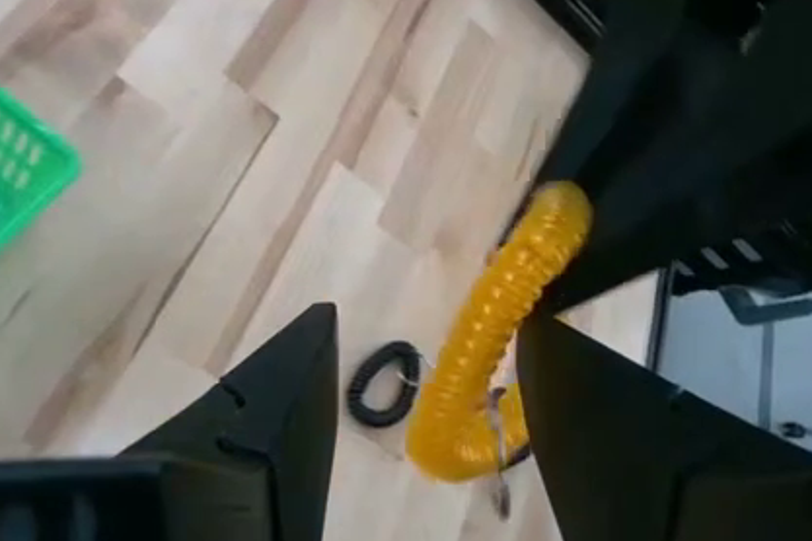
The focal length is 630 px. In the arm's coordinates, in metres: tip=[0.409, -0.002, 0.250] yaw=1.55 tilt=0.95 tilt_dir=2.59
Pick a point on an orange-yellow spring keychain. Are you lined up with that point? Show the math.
Orange-yellow spring keychain: pixel (501, 327)
Spot straight below the gripper: (105, 446)
Offset right in the image ≈ 0.017 m
Offset up in the image ≈ 0.004 m
Image right, in the arm's axes = (cos(yaw), sin(yaw)) = (cos(1.55), sin(1.55)) = (0.021, 1.000)
Image up, in the arm's axes = (-sin(yaw), cos(yaw)) = (-1.000, 0.021)
Move = offset right · image right + offset up · image up = 0.017 · (0.021, 1.000) + 0.004 · (-1.000, 0.021) = (-0.004, 0.017) m
Goal = tip + move = (0.409, -0.002) + (-0.004, 0.017) = (0.405, 0.015) m
Distance to move = √((-0.004)² + 0.017²) = 0.017 m
Lined up (within 0.02 m)? 0.017 < 0.02, so yes
